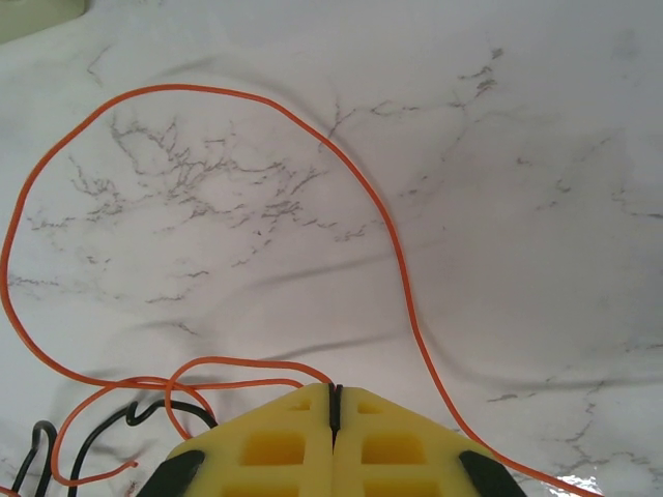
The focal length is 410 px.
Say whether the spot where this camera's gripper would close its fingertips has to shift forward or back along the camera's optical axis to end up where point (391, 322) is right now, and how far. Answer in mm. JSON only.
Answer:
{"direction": "forward", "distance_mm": 43}

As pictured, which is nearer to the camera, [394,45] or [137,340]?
[394,45]

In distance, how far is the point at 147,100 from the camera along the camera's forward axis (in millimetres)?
160

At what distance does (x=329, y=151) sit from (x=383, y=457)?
0.100m

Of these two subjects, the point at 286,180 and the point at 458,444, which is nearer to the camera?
the point at 458,444

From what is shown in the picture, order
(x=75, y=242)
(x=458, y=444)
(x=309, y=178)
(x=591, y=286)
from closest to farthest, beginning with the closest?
(x=458, y=444)
(x=591, y=286)
(x=309, y=178)
(x=75, y=242)

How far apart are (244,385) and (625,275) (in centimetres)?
12.9

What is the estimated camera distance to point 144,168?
0.160 metres

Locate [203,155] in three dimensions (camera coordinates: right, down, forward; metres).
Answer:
(-0.048, -0.036, 0.154)

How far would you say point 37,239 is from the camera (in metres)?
0.172

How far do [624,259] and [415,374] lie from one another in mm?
72

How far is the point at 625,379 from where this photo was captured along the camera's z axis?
0.120 metres

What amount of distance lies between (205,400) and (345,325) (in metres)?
0.061

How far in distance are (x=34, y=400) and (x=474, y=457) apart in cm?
18.6

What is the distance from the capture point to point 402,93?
0.136 m

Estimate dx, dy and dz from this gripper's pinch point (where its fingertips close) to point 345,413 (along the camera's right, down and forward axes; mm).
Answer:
(2, -5, -17)

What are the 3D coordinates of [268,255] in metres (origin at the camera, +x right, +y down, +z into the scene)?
(-0.023, 0.001, 0.147)

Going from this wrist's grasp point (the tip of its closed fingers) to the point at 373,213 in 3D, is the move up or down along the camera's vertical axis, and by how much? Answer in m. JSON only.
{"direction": "up", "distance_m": 0.048}

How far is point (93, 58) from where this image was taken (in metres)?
0.166

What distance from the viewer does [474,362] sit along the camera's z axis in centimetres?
13.0

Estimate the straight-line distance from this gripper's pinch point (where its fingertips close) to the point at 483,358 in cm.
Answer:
6.0

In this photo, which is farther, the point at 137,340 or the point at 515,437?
the point at 137,340

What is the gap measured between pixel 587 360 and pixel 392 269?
2.56 inches

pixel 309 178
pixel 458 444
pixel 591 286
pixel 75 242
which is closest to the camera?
pixel 458 444

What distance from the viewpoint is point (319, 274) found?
5.62 inches

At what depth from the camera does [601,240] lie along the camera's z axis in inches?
4.80

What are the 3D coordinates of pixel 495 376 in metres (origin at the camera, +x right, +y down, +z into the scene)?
(0.052, 0.039, 0.129)
